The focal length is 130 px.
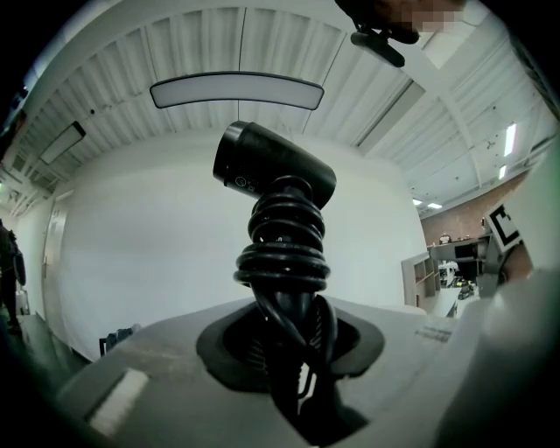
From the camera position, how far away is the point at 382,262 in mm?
1077

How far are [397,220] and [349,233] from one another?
84.8 cm

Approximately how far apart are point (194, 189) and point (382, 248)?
1.785 m

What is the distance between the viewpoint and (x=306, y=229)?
99 millimetres

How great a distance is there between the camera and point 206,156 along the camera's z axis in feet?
3.307

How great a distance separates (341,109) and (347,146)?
54.3 centimetres

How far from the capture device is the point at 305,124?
122.9cm

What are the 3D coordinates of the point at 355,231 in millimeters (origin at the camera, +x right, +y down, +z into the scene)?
(665, 50, 1101)

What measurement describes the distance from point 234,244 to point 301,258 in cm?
85.4

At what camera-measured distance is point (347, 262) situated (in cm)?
99.7

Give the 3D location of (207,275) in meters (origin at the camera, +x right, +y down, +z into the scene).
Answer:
(-0.486, 0.323, 0.764)

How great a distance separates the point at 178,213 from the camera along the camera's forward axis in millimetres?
828

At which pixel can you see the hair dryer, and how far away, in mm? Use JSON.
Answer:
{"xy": [273, 167], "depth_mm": 114}

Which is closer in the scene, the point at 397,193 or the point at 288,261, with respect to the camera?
the point at 288,261

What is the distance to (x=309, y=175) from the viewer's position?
121 mm

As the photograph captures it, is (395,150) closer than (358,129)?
No

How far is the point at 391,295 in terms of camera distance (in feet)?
3.279

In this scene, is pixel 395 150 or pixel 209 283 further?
pixel 395 150
